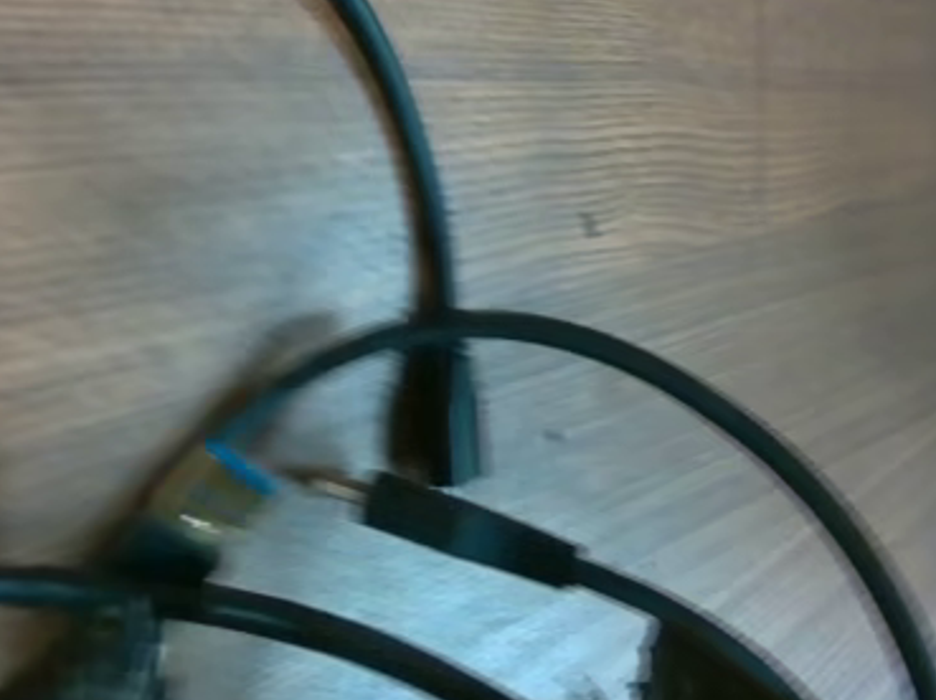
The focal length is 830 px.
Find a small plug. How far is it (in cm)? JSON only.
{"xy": [435, 447], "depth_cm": 18.4}
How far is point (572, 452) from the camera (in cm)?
22.1
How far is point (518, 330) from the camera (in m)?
0.20
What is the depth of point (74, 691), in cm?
7.3
